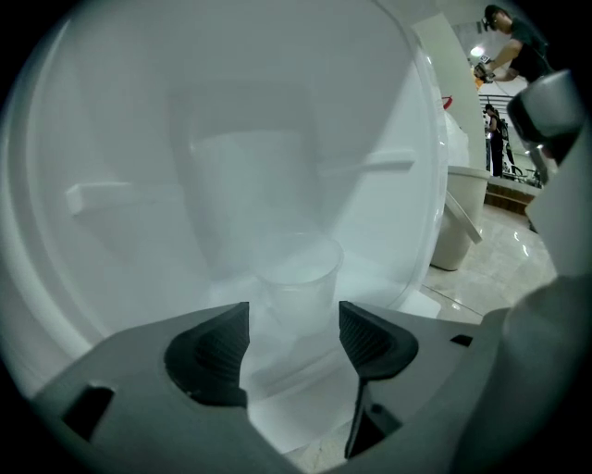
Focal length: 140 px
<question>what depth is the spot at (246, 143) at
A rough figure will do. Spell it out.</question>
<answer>fifteen centimetres</answer>
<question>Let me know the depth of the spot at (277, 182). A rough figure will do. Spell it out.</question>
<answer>nineteen centimetres</answer>
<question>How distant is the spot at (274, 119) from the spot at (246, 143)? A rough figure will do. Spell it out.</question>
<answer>five centimetres</answer>
